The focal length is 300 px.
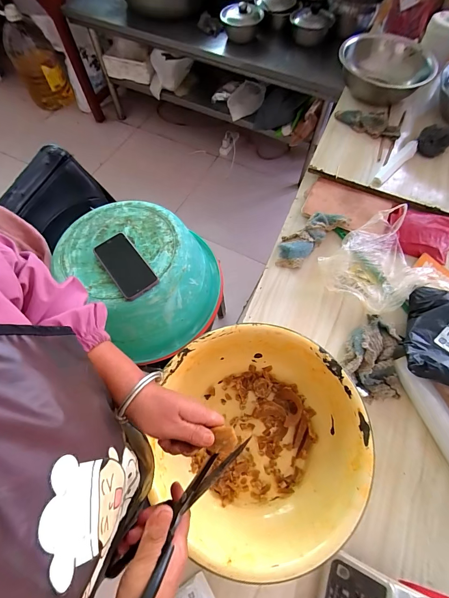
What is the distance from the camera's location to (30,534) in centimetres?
18.9

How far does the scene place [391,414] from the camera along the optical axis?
22.65 inches

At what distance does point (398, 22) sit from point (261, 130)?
0.687 m

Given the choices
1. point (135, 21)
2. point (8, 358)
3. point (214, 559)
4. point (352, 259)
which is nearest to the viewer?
point (8, 358)

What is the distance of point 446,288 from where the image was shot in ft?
2.045

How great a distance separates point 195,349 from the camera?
1.708ft

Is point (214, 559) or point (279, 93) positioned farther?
point (279, 93)

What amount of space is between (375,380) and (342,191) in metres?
0.490

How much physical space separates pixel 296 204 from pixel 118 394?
0.664m

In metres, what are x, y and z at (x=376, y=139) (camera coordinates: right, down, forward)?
(0.434, -0.456, 0.866)

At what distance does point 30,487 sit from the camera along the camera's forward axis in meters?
0.197

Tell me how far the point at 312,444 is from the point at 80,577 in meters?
0.433

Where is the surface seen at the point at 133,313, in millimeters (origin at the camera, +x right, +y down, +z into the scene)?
(-189, 30, 629)

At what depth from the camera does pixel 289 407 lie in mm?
579

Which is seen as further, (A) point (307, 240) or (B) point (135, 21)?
(B) point (135, 21)

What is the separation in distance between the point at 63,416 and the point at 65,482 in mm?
46

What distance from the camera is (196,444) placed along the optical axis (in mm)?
346

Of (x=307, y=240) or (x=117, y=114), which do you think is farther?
(x=117, y=114)

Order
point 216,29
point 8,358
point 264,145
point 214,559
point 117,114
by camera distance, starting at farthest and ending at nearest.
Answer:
point 117,114 → point 264,145 → point 216,29 → point 214,559 → point 8,358

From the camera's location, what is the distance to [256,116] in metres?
1.569

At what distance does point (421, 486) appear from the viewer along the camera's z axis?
531 millimetres

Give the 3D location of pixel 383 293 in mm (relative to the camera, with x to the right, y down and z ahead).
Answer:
(336, -12, 638)

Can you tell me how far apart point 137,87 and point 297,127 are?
999mm
